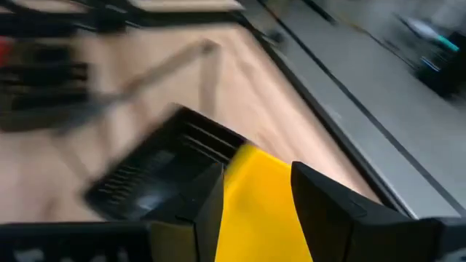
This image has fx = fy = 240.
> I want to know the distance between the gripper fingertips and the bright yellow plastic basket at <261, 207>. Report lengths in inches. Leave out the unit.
7.8
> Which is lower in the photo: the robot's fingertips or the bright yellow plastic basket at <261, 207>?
the bright yellow plastic basket at <261, 207>
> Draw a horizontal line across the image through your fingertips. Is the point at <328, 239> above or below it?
below
